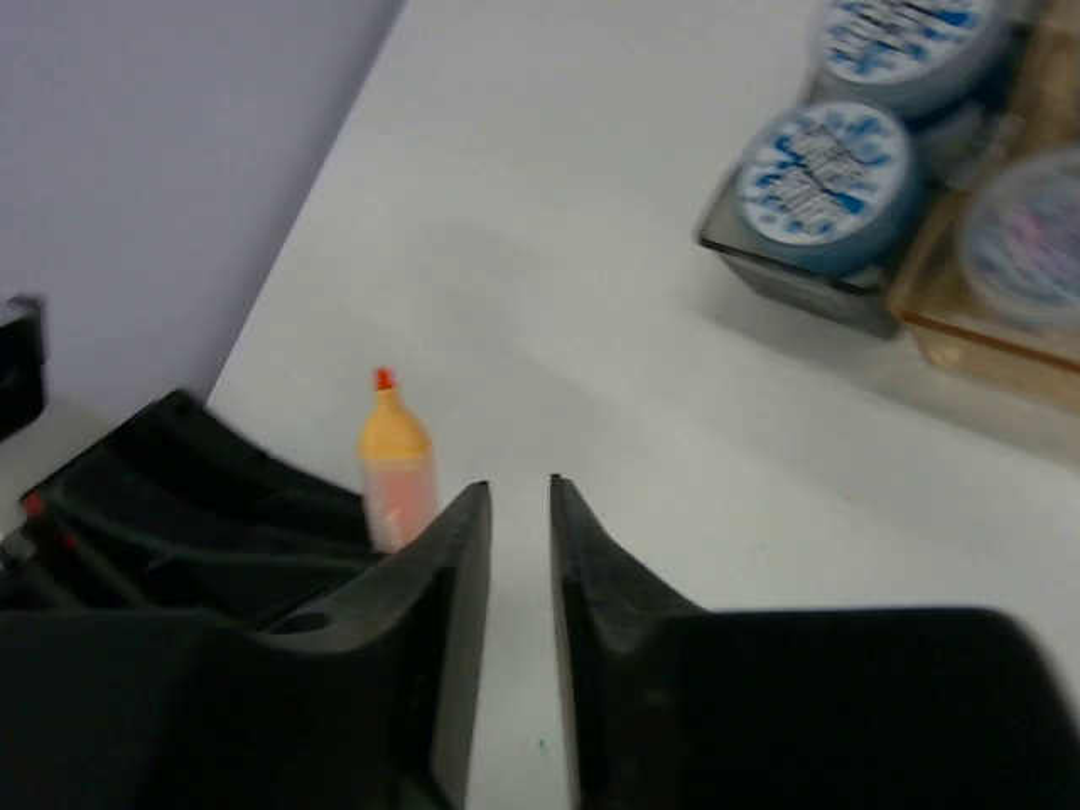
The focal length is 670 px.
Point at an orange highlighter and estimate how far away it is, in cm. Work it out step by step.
Pixel: (395, 446)
Edges: (361, 463), (431, 455)
Apparent size = √((431 − 361)² + (463 − 455)²) = 70 px
Actual size ≈ 2.1 cm
Depth = focal length × actual size / apparent size = 670 × 2.1 / 70 = 20.1 cm
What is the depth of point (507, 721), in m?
0.351
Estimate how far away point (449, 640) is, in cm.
8.1
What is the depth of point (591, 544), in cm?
10.3
